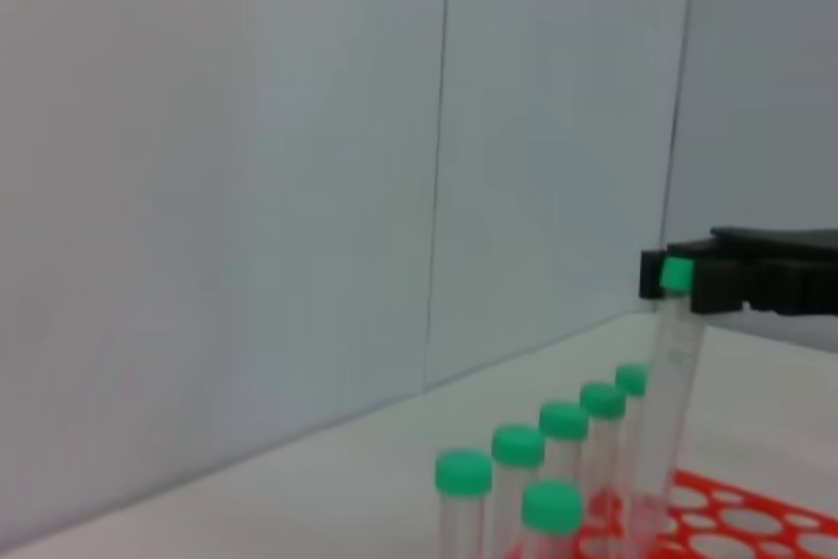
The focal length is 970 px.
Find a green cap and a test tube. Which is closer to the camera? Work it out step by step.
Green cap: pixel (551, 505), depth ≈ 32.6 cm
Test tube: pixel (516, 449), depth ≈ 37.4 cm
Compare the depths: 32.6 < 37.4
Closer to the camera: green cap
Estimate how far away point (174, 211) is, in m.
0.529
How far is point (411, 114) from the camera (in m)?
0.661
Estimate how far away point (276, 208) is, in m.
0.586
